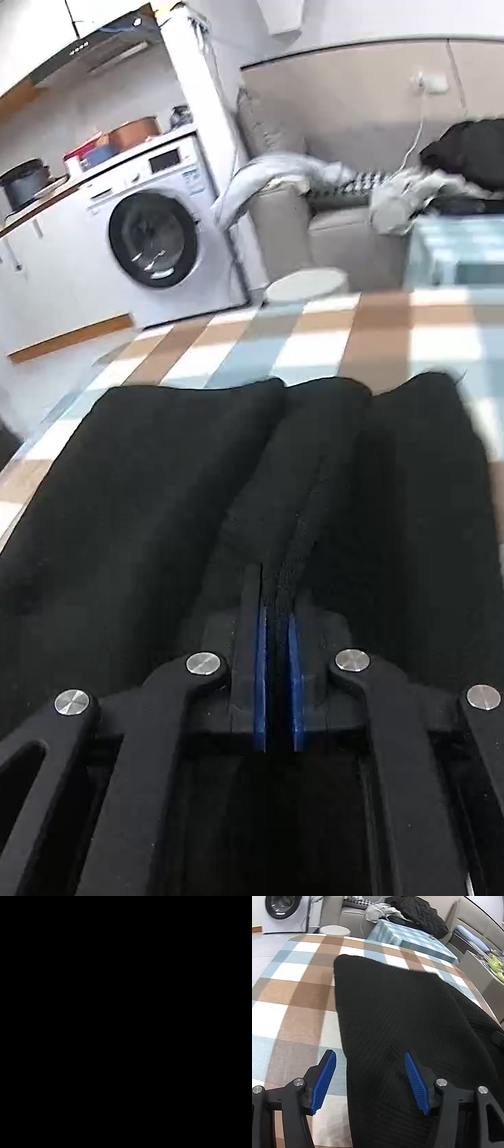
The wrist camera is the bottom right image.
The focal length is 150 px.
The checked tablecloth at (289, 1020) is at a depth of 21 cm.
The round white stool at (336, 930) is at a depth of 119 cm.
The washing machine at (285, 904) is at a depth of 106 cm.
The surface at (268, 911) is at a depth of 100 cm.
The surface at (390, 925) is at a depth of 119 cm.
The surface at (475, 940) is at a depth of 224 cm.
